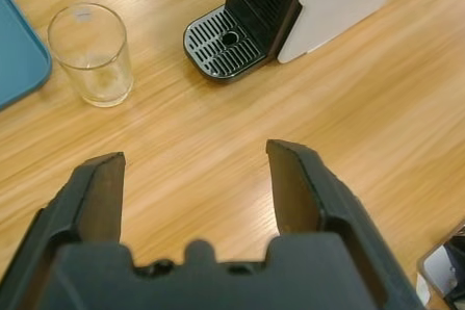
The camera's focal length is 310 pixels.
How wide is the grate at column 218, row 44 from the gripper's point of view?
7.2cm
